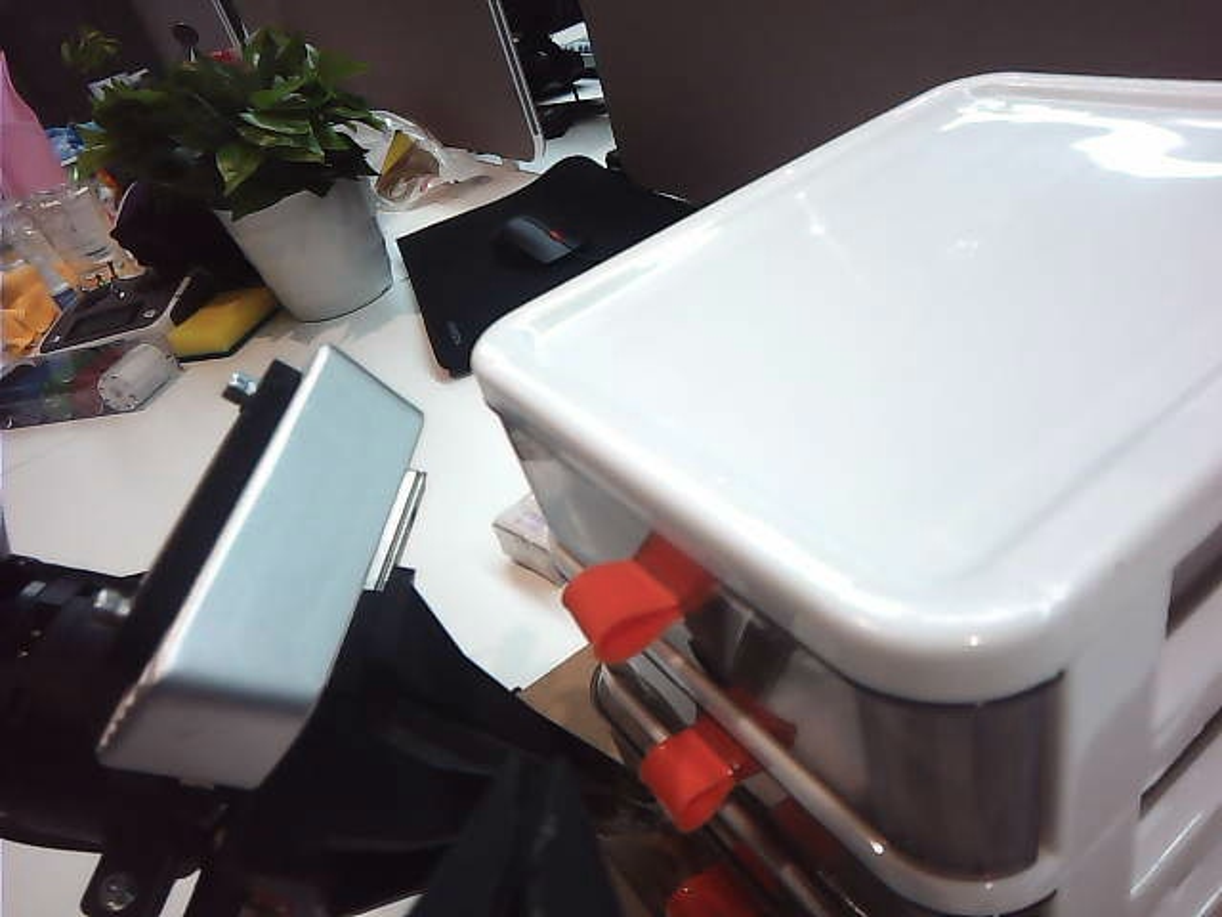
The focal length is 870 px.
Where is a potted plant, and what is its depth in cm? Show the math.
Location: (239, 132)
Edges: (222, 222), (337, 56)
Apparent size = √((337 - 222)² + (222 - 56)²) = 202 px
Real size ≈ 19.6 cm
Distance = focal length · real size / apparent size = 870 · 19.6 / 202 = 84.4 cm
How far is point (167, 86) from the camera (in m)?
0.79
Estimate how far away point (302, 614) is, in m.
0.13
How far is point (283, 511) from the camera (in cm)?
13.5
